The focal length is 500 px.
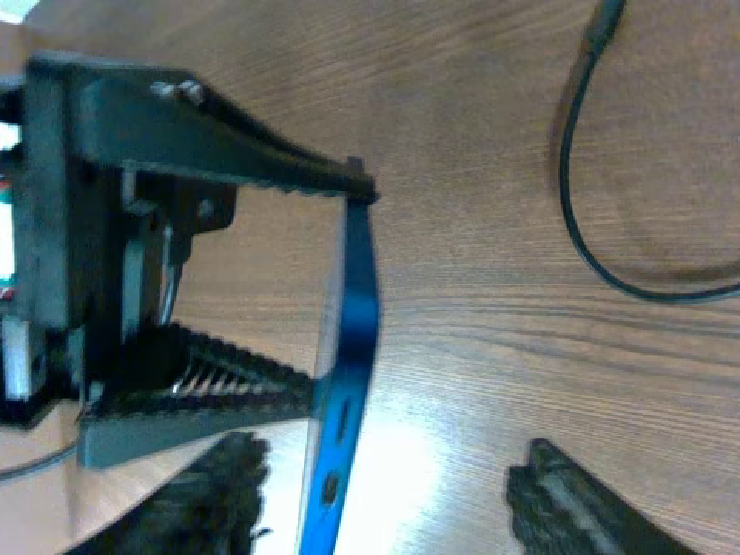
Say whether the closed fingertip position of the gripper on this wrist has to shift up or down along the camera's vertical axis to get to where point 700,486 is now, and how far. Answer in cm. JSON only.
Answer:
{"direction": "down", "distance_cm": 5.8}

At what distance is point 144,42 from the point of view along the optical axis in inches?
20.59

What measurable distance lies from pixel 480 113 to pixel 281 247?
0.191m

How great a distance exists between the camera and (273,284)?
404 millimetres

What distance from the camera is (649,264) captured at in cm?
22.0

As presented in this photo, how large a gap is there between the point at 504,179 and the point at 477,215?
25 mm

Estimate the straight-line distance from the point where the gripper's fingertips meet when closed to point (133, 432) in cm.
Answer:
9.6

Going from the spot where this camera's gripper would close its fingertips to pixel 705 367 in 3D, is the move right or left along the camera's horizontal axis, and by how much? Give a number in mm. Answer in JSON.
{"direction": "right", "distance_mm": 141}

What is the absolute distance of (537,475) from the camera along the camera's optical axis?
0.084 m

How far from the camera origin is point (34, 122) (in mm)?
117

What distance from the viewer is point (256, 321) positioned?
1.391 feet

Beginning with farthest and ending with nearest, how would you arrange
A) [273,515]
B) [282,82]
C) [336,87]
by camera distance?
1. [273,515]
2. [282,82]
3. [336,87]

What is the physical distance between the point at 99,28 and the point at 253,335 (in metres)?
0.434

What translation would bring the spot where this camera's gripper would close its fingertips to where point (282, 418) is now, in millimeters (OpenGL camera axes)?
(-34, -14, -78)

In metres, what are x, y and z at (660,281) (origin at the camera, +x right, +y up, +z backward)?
(0.130, -0.002, -0.218)

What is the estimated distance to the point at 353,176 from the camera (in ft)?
0.489

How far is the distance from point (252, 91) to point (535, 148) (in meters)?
0.252

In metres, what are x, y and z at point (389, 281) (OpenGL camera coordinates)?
(0.013, -0.002, -0.324)

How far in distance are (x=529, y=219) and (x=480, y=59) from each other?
0.093 meters

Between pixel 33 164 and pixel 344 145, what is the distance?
239mm

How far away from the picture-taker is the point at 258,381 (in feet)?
0.610

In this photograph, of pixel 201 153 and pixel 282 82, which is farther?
pixel 282 82

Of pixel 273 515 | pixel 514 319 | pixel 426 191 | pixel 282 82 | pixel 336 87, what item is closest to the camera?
pixel 514 319

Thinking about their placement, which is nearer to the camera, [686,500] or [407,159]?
[686,500]

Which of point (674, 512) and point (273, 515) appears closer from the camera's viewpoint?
point (674, 512)

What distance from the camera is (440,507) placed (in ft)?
1.017

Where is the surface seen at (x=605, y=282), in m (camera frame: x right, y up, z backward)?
(0.112, -0.003, -0.233)
